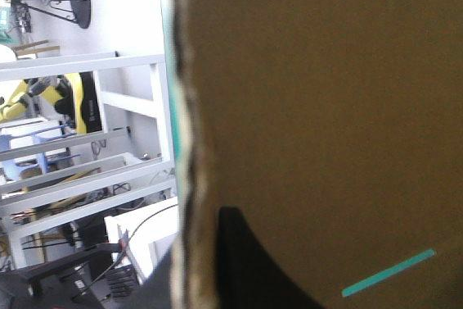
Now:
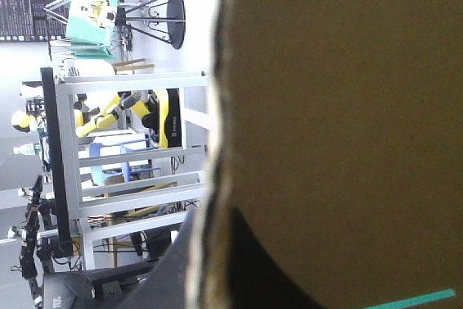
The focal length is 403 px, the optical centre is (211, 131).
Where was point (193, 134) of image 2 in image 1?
[113, 117]
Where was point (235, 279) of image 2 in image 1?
on the gripper
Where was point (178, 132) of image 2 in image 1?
[97, 116]
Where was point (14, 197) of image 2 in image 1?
out of view
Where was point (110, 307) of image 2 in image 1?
[49, 302]
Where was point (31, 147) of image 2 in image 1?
out of view
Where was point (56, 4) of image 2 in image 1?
out of view
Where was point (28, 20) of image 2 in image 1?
out of view
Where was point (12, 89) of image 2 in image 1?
out of view
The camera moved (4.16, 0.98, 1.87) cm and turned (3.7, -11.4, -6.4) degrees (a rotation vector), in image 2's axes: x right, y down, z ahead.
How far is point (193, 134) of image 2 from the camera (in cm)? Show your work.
Same point in image 1: (113, 117)
Lens distortion: small
Without the rotation = (113, 117) rotated by (-3.7, 11.4, 6.4) degrees = (196, 137)
Parallax in x = 196 - 193 = 3 px, too small to triangulate
Depth by eye ≈ 421.4 cm
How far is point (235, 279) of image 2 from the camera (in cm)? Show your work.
Same point in image 1: it moves with the camera, so can't triangulate
Depth by eye ≈ 8.0 cm
